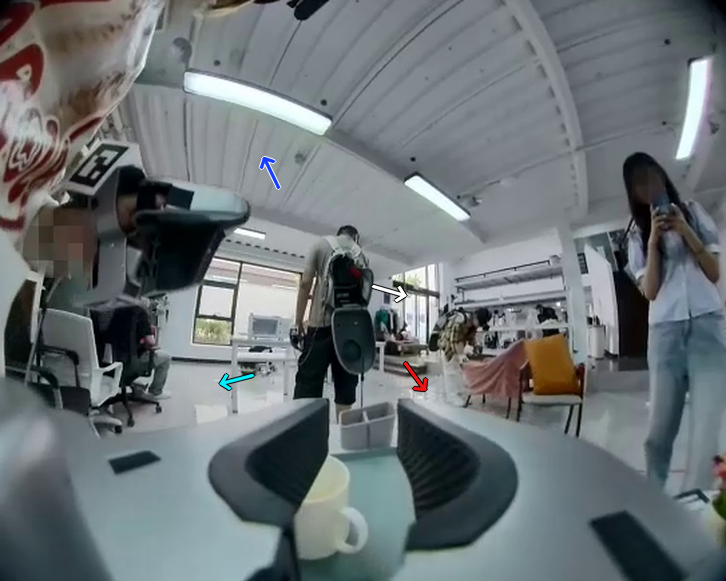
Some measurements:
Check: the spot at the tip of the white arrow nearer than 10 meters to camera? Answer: Yes.
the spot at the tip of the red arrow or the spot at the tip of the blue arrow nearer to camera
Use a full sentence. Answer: Of the two, the spot at the tip of the red arrow and the spot at the tip of the blue arrow, the one nearest the camera is the spot at the tip of the blue arrow.
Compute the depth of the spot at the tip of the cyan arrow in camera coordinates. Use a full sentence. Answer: As far as I can tell, the spot at the tip of the cyan arrow is 2.71 meters from the camera.
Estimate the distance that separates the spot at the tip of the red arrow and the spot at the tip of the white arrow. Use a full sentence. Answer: The direct distance between the spot at the tip of the red arrow and the spot at the tip of the white arrow works out to 3.44 meters.
